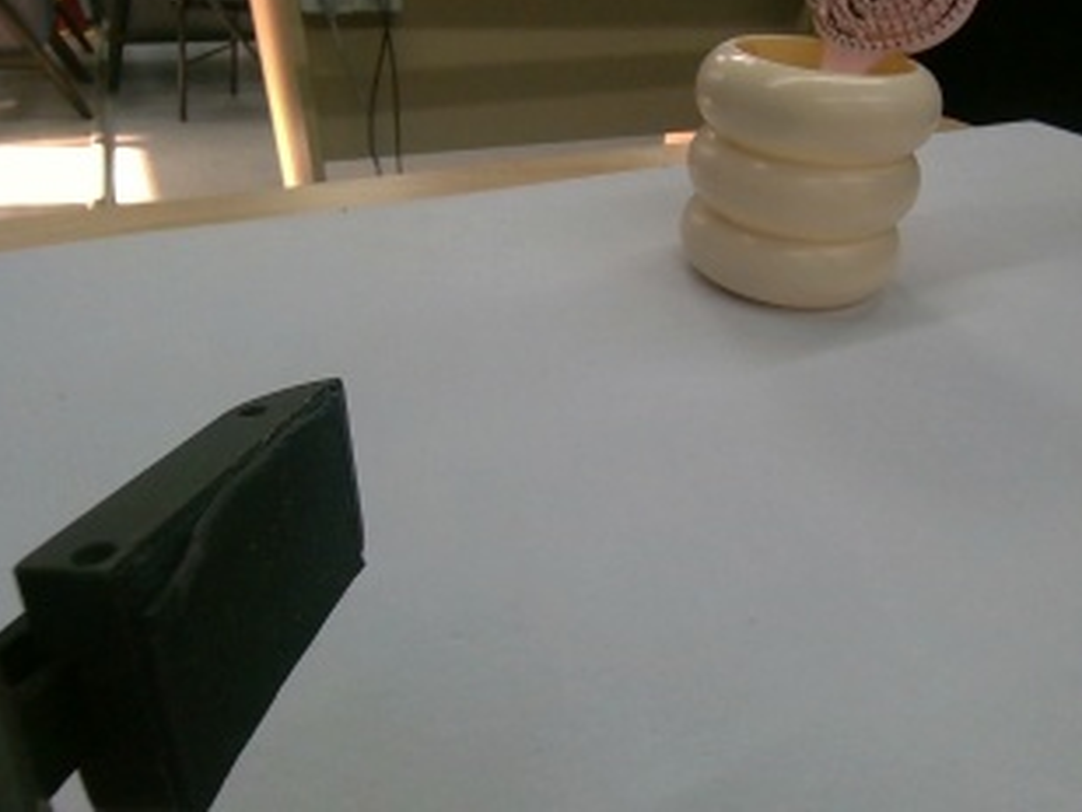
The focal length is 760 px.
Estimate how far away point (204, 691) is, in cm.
6.3
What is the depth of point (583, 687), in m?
0.177
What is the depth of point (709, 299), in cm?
34.3
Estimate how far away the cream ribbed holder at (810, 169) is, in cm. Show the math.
Actual span: about 10.0 cm
Edge pixels: (686, 151), (917, 195)
Span in pixels = sqrt((917 - 686)^2 + (195 - 151)^2) = 235 px
Depth = focal length * actual span / span in pixels = 760 * 10.0 / 235 = 32.3 cm
